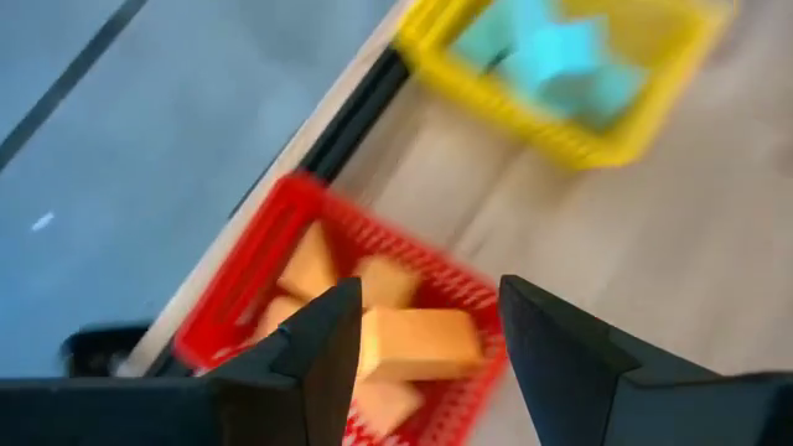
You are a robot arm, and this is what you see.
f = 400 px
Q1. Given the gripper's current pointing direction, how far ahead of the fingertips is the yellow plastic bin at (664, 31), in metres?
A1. around 0.177 m

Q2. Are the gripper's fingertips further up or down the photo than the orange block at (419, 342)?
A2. up

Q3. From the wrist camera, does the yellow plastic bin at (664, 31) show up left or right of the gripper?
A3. right

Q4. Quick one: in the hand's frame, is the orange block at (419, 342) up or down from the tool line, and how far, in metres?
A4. down 0.075 m

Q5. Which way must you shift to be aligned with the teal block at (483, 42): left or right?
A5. right

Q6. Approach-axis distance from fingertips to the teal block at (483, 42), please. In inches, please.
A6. around 8.0 in

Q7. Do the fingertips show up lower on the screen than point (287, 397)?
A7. no

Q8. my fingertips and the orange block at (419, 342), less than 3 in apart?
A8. no

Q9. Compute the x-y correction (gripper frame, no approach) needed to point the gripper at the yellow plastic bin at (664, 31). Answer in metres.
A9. right 0.154 m; up 0.085 m

